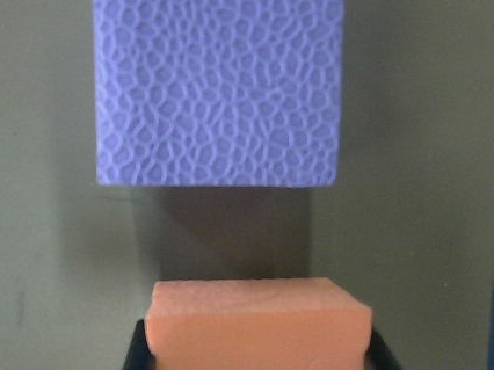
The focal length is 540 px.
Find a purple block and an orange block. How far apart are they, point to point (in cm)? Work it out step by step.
Purple block: pixel (220, 33), depth ≈ 12.7 cm
Orange block: pixel (259, 358), depth ≈ 13.6 cm
Difference across the image ≈ 7.9 cm
Depth difference = 13.6 − 12.7 = 0.9 cm
Distance = √(difference across the image² + depth difference²) = √(7.9² + 0.9²) = 8.0 cm
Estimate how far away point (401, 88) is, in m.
0.19
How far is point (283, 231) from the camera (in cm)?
19.6
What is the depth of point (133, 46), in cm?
12.6
